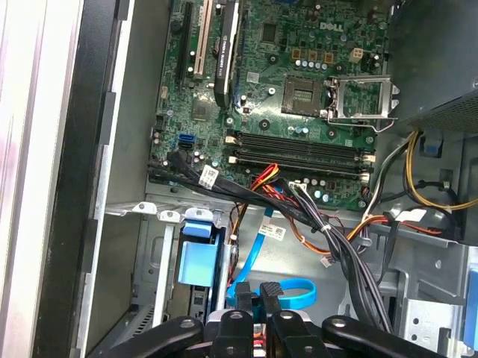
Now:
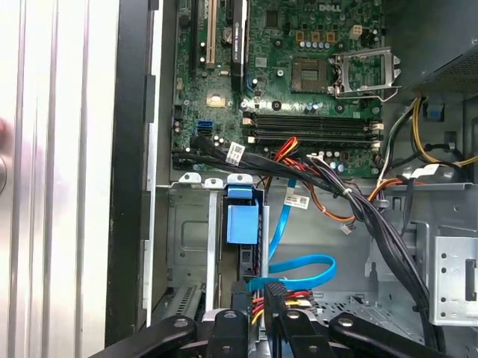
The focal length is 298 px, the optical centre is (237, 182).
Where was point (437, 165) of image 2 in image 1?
[424, 211]
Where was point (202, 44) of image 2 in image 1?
[192, 53]
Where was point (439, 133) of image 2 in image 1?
[435, 169]
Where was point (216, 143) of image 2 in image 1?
[196, 159]
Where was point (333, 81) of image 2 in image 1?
[327, 105]
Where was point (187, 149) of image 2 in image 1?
[165, 163]
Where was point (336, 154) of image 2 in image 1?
[322, 182]
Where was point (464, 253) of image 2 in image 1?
[438, 321]
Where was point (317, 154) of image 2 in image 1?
[301, 181]
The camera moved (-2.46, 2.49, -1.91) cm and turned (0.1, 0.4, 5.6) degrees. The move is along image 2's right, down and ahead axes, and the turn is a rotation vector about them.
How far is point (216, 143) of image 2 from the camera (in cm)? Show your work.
In image 1: (196, 159)
Lens distortion: small
With the camera's turn undone = (196, 159) rotated by (-0.1, -0.4, -5.6) degrees = (192, 164)
Parallax in x = 192 − 216 = -24 px
Pixels from centre = 192 − 237 = -45 px
Depth = (focal length × move right − pixels from centre × move ahead) ÷ parallax = (298 × (-2.46) − (-45) × (-1.91)) ÷ (-24) = (-733.08 − 85.95) ÷ (-24) = -819.03 ÷ (-24) = 34.1 cm
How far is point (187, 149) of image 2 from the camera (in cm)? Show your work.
In image 1: (165, 163)
Lens distortion: small
With the camera's turn undone = (165, 163) rotated by (-0.1, -0.4, -5.6) degrees = (161, 171)
Parallax in x = 161 − 187 = -26 px
Pixels from centre = 161 − 237 = -76 px
Depth = (focal length × move right − pixels from centre × move ahead) ÷ parallax = (298 × (-2.46) − (-76) × (-1.91)) ÷ (-26) = (-733.08 − 145.16) ÷ (-26) = -878.24 ÷ (-26) = 33.8 cm
